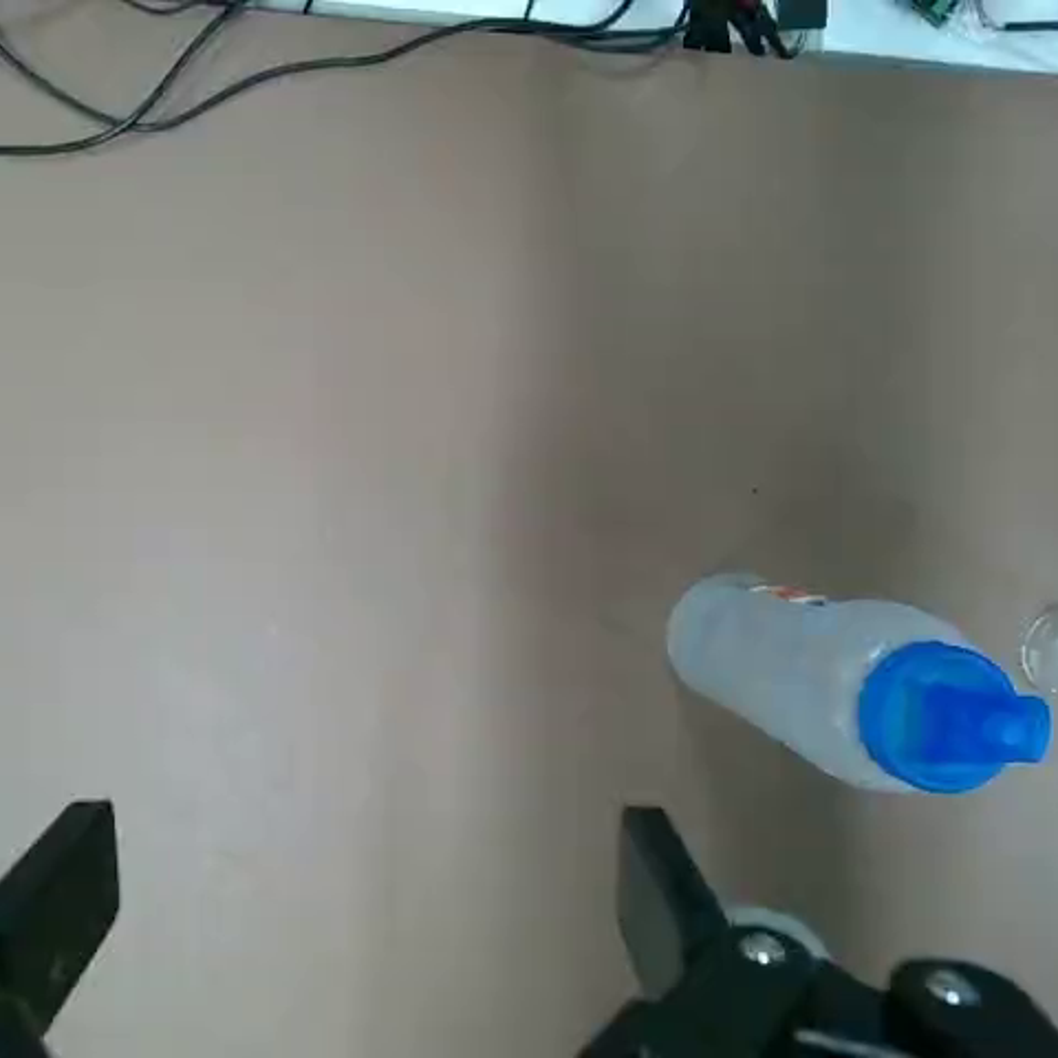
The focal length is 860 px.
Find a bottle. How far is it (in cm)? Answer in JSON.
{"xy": [867, 684], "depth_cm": 36.8}
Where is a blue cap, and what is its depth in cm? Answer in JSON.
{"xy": [946, 721], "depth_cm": 34.4}
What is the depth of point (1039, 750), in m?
0.335
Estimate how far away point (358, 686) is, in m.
0.591
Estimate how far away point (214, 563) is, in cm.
58.7
